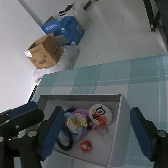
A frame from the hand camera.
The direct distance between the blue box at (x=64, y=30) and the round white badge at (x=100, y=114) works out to 1106 mm.
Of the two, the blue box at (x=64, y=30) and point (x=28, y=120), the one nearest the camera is point (x=28, y=120).
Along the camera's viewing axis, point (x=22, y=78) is 1025 mm out.
